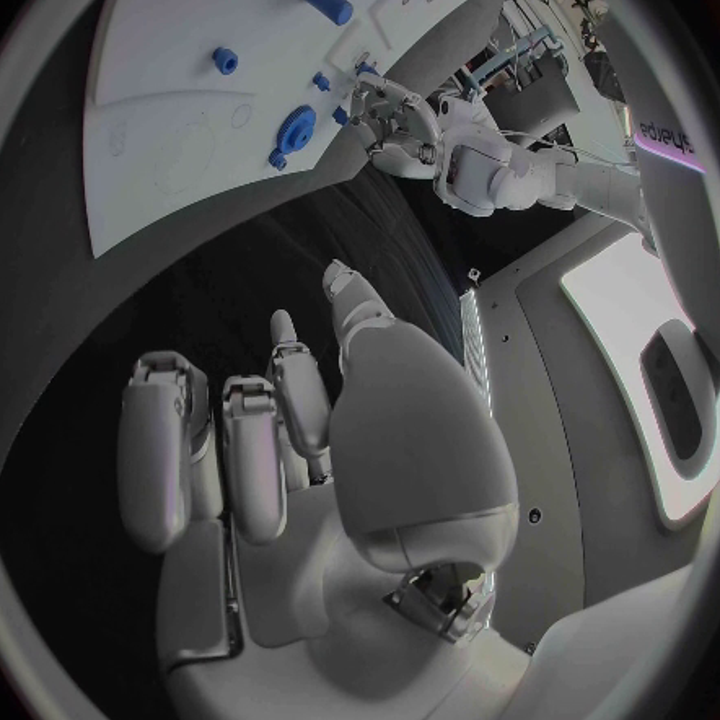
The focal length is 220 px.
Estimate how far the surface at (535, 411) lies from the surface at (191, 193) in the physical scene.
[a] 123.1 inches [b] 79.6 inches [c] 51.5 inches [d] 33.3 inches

b

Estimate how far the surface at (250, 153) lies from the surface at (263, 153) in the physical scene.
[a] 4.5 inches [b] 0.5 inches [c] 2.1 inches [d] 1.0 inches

d

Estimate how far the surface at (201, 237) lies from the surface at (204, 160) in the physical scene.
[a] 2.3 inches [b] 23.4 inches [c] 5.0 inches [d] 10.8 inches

c

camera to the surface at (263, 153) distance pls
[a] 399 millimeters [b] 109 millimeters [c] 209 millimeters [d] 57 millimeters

c

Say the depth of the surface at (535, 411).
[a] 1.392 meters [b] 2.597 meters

a

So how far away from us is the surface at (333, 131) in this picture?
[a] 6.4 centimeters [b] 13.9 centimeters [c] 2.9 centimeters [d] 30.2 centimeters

d

